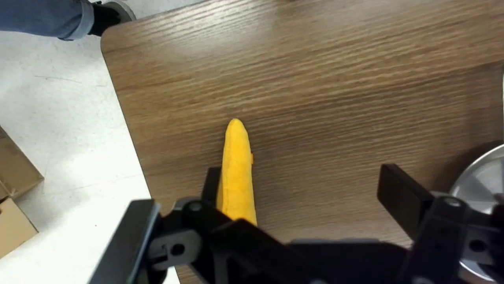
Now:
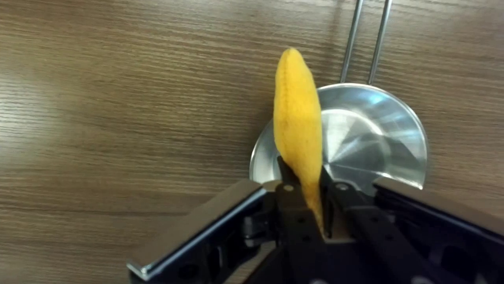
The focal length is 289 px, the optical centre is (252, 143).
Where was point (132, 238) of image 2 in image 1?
out of view
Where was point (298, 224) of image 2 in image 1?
on the gripper
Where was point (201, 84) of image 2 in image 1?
[371, 176]
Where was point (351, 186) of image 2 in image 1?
on the gripper
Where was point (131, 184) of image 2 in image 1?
hidden
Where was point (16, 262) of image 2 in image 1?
out of view
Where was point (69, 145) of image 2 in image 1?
hidden
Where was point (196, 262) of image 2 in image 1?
on the gripper
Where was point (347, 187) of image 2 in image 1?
on the gripper
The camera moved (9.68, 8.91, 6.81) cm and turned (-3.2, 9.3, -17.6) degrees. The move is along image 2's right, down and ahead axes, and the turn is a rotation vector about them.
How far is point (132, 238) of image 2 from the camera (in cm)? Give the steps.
Same point in image 1: out of view, so can't triangulate
Depth by eye ≈ 26.9 cm
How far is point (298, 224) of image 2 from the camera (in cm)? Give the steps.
Same point in image 1: it moves with the camera, so can't triangulate
Depth by eye ≈ 9.7 cm
